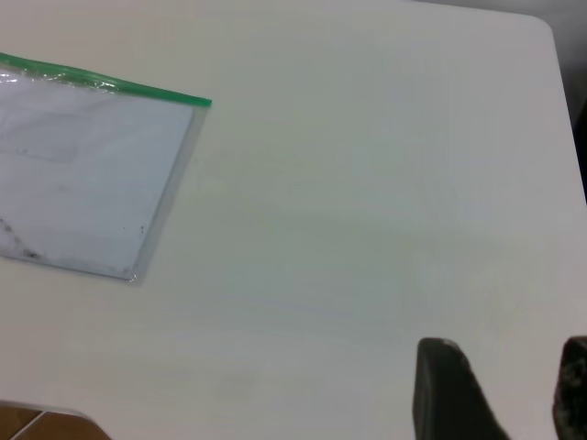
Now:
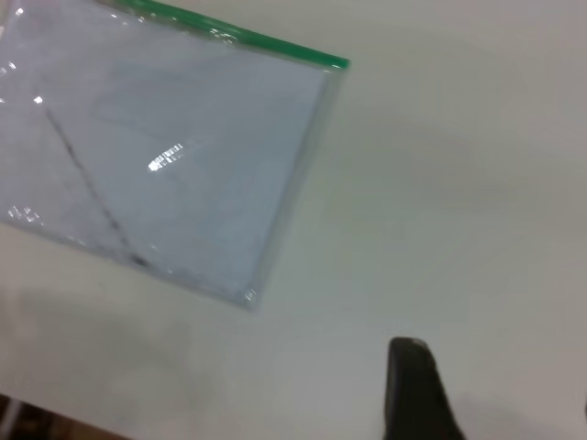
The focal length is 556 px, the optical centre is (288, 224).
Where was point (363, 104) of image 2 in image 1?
[223, 129]
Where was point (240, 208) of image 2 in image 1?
[124, 207]
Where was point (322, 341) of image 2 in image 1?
[200, 300]
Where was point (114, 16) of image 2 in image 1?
[8, 73]
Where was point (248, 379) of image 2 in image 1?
[135, 338]
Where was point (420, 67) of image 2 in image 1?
[264, 103]
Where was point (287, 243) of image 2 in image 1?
[166, 230]
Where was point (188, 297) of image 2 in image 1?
[78, 279]
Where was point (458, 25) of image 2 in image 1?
[289, 76]
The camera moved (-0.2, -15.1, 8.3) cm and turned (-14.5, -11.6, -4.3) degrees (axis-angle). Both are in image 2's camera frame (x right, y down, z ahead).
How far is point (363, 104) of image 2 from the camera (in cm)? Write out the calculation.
In image 1: (223, 129)
Lens distortion: small
With the camera's turn undone = (223, 129) rotated by (14.5, 11.6, 4.3) degrees = (349, -27)
Parallax in y = -27 - 104 = -131 px
Pixels from centre = -27 - 224 = -251 px
Depth = (focal length × move down - pixels from centre × move ahead) / parallax = (556 × (-15.1) - (-251) × 8.3) / (-131) = (-8395.6 - (-2083.3)) / (-131) = -6312.3 / (-131) = 48.2 cm
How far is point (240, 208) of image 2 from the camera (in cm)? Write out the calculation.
In image 1: (124, 207)
Lens distortion: small
With the camera's turn undone = (124, 207) rotated by (14.5, 11.6, 4.3) degrees = (244, 57)
Parallax in y = 57 - 208 = -151 px
Pixels from centre = 57 - 224 = -167 px
Depth = (focal length × move down - pixels from centre × move ahead) / parallax = (556 × (-15.1) - (-167) × 8.3) / (-151) = (-8395.6 - (-1386.1)) / (-151) = -7009.5 / (-151) = 46.4 cm
